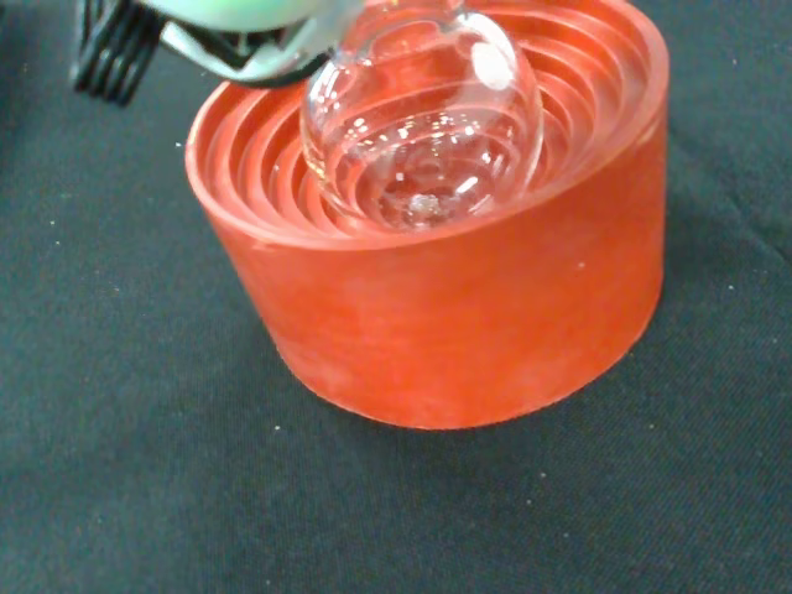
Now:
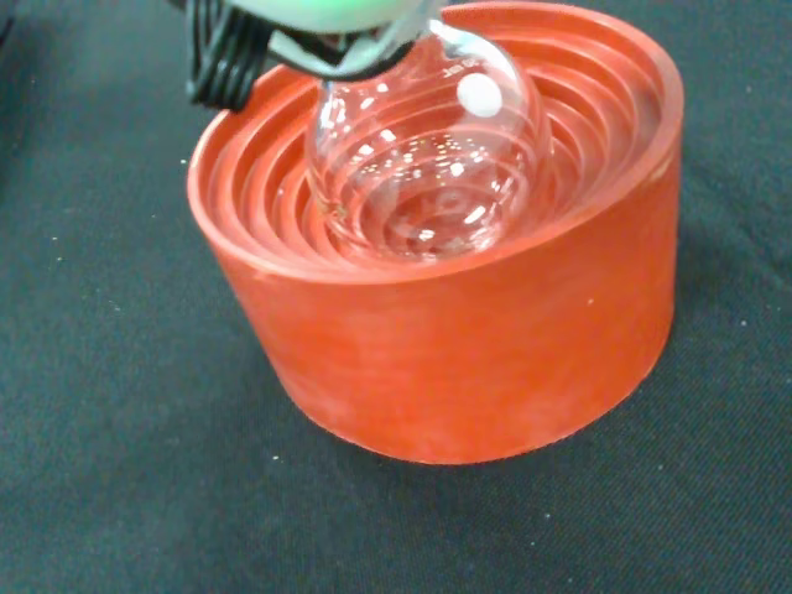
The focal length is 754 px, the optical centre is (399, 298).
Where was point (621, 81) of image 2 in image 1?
[608, 50]
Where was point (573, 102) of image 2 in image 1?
[563, 73]
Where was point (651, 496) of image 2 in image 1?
[643, 454]
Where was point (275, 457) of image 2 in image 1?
[277, 427]
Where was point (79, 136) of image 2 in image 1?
[73, 122]
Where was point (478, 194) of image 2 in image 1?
[470, 166]
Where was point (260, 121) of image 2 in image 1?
[257, 97]
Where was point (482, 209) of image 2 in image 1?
[474, 180]
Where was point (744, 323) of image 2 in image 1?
[731, 287]
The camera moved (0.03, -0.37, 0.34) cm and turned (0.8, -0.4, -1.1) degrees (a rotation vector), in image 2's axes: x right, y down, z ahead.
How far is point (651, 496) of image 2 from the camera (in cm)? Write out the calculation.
Same point in image 1: (643, 454)
Lens distortion: small
Corrected for the turn = (643, 454) rotated by (-0.8, 0.4, 1.1) degrees = (646, 470)
Parallax in y = 470 - 496 = -26 px
Pixels from centre = 470 - 298 = 172 px
Depth = (focal length * move down - pixels from centre * move ahead) / parallax = (754 * (-0.37) - 172 * 0.34) / (-26) = (-278.98 - 58.48) / (-26) = -337.46 / (-26) = 13.0 cm
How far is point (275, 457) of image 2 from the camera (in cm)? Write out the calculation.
Same point in image 1: (277, 427)
Lens distortion: small
Corrected for the turn = (277, 427) rotated by (-0.8, 0.4, 1.1) degrees = (280, 435)
Parallax in y = 435 - 457 = -22 px
Pixels from centre = 435 - 298 = 137 px
Depth = (focal length * move down - pixels from centre * move ahead) / parallax = (754 * (-0.37) - 137 * 0.34) / (-22) = (-278.98 - 46.58) / (-22) = -325.56 / (-22) = 14.8 cm
